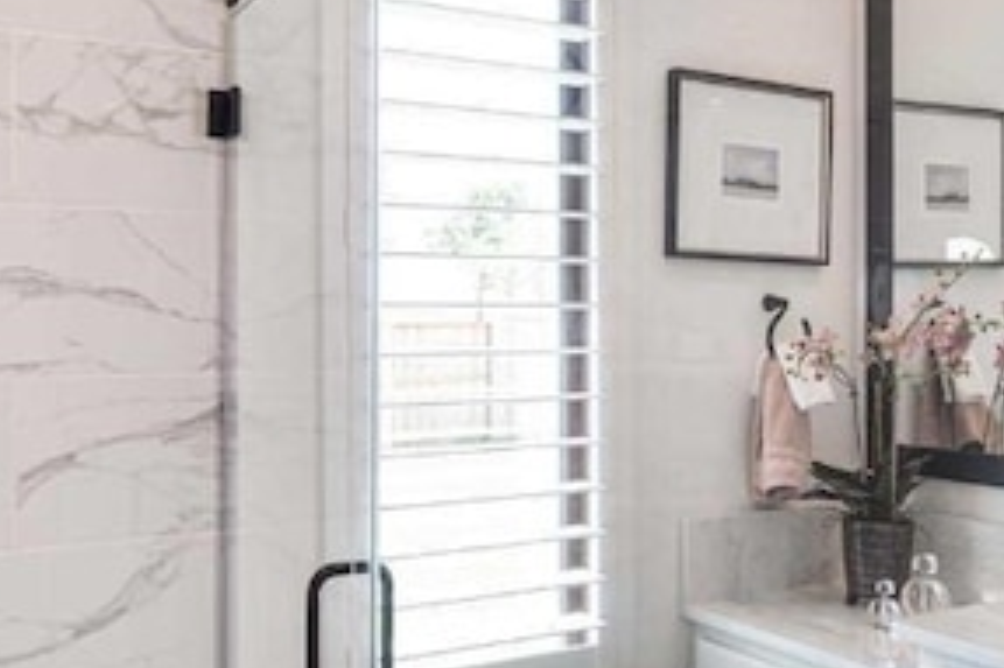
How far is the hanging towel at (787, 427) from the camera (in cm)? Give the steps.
Endpoints: (779, 359), (779, 498)
Real span ≈ 17.8 cm
Apparent span = 498 − 359 = 139 px
Focal length ≈ 1090 px
Distance = focal length × real span / apparent span = 1090 × 17.8 / 139 = 139.6 cm
